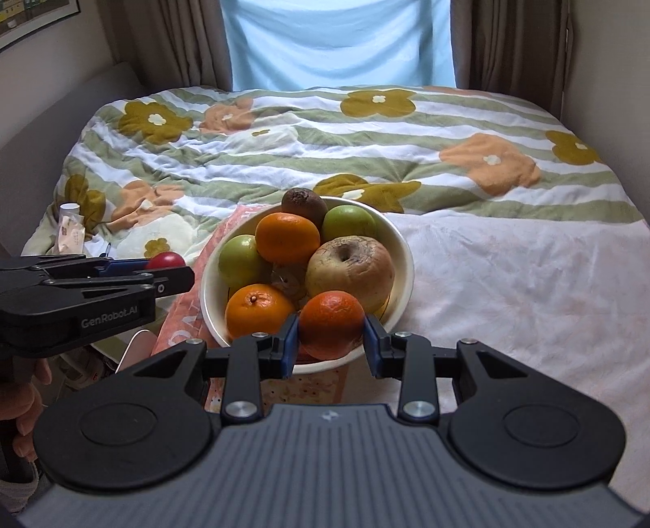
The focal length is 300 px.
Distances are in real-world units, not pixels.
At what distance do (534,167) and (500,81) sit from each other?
75.5 cm

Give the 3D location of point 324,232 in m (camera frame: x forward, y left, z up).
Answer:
(0.295, 0.003, 0.017)

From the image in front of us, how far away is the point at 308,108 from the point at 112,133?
76.9cm

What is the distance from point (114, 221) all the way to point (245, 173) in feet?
1.425

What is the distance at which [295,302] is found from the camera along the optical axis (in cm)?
25.8

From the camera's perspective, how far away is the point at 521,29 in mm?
864

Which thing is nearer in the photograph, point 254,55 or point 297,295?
point 297,295

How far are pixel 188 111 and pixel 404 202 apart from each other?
41.88 inches

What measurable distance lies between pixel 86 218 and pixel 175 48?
978 millimetres

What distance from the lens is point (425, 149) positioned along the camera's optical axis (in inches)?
31.21

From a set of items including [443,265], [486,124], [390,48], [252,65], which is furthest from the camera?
[252,65]

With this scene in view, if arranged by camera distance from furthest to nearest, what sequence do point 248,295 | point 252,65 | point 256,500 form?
1. point 252,65
2. point 248,295
3. point 256,500

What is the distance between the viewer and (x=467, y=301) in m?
0.269

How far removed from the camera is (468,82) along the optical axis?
1.198 meters

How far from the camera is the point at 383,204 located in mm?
643

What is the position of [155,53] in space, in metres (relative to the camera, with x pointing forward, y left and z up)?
(1.124, 0.886, 1.009)

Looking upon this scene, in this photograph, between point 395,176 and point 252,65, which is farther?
point 252,65

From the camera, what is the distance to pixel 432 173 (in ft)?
2.339

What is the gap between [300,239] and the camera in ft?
0.848

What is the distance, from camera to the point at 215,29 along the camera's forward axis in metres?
1.134

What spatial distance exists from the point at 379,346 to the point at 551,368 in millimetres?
226

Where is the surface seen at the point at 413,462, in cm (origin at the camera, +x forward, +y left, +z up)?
(4.2, -1.5, -3.7)

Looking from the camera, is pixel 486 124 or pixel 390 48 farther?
pixel 390 48
